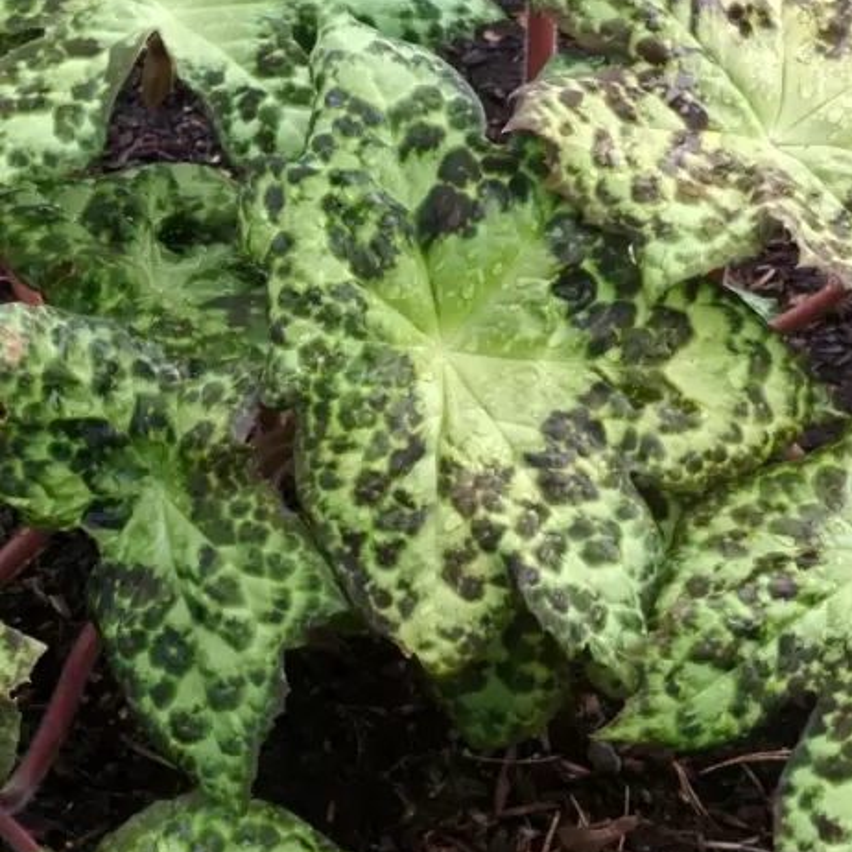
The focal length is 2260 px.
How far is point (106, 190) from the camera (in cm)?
72.8
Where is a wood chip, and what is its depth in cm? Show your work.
Pixel: (596, 836)
Edge pixels: (559, 843), (639, 823)
Size in the image = sqrt((639 - 559)**2 + (843 - 823)**2) = 82 px
Actual size ~ 2.7 cm
Distance from the camera = focal length * actual size / size in the image = 2260 * 2.7 / 82 = 74.4 cm
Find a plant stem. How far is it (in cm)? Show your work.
Pixel: (810, 308)
Edge pixels: (775, 329), (843, 288)
Size in the image = sqrt((843 - 775)**2 + (329 - 288)**2) = 79 px
Actual size ~ 2.6 cm
Distance from the camera = focal length * actual size / size in the image = 2260 * 2.6 / 79 = 74.4 cm
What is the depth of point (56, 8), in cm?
68.4
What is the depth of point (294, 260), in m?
0.62
